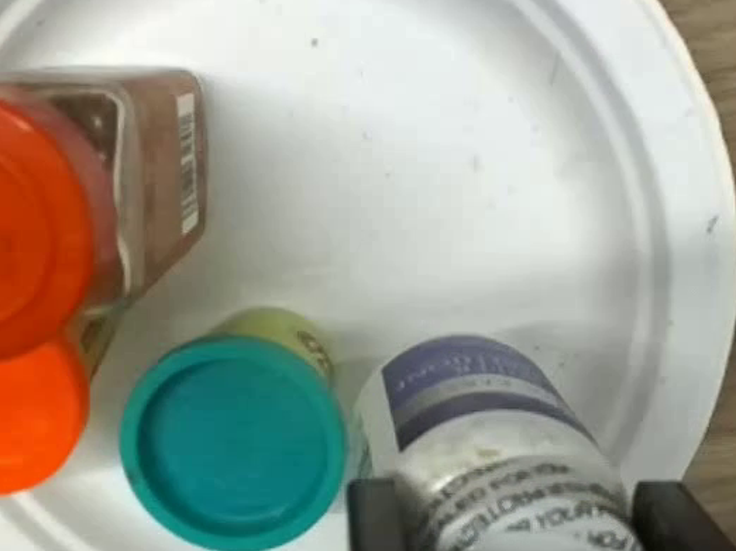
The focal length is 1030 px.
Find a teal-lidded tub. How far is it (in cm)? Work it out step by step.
Pixel: (234, 443)
Edges: (157, 365), (314, 522)
Span in the image = √((314 − 157)² + (522 − 365)²) = 222 px
True span ≈ 4.9 cm
Depth = focal length × true span ÷ span in the image = 1030 × 4.9 ÷ 222 = 22.7 cm
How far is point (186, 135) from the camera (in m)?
0.229
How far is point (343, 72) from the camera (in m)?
0.249
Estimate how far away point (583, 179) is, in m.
0.249
